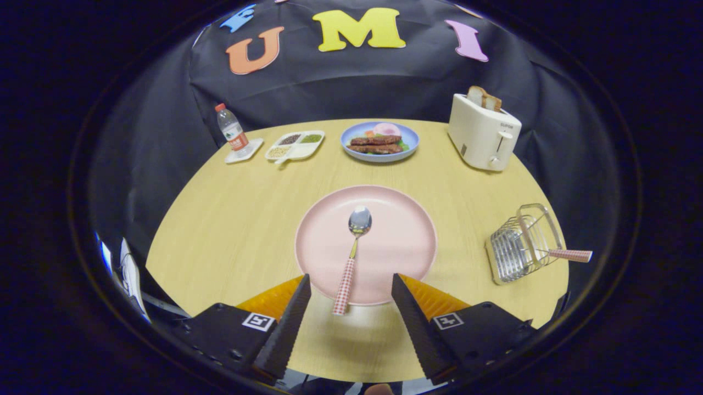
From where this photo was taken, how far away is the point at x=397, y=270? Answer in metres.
0.216 m
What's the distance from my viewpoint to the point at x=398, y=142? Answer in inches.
17.1 in
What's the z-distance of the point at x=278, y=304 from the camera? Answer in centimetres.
8.7 cm
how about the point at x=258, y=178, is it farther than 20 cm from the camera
yes
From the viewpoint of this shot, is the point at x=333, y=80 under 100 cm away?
yes
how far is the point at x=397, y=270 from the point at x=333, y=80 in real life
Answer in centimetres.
73.5 cm
